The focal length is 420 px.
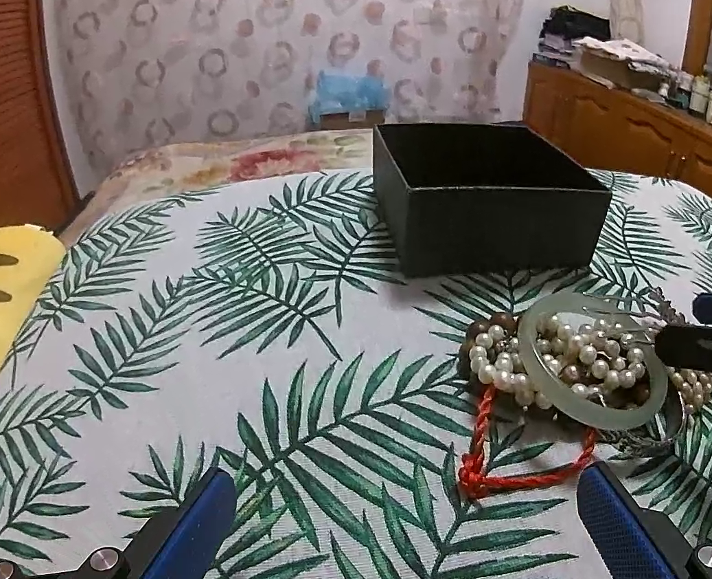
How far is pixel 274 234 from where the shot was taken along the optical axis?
0.288 m

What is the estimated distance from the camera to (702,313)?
0.162m

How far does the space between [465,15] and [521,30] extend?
34.4cm

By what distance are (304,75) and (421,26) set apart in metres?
0.621

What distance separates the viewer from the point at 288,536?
12.8 centimetres

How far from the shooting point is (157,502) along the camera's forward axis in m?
0.139

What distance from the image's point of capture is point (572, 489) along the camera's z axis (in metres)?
0.133

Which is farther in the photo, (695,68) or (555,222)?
(695,68)

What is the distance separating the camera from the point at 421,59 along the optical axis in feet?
6.214

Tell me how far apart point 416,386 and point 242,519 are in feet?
0.303

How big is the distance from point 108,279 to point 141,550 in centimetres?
24.7

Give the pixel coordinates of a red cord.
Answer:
(522, 481)

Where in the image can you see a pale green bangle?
[593, 357]

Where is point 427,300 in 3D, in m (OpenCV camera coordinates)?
(0.038, 0.006, 0.225)

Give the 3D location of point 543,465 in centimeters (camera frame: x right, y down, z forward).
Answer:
(7.3, 6.8, 14.3)

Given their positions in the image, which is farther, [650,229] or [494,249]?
[650,229]

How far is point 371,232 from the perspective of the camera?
28.3 cm

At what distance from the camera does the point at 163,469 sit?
0.151 m

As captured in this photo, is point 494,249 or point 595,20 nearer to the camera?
point 494,249
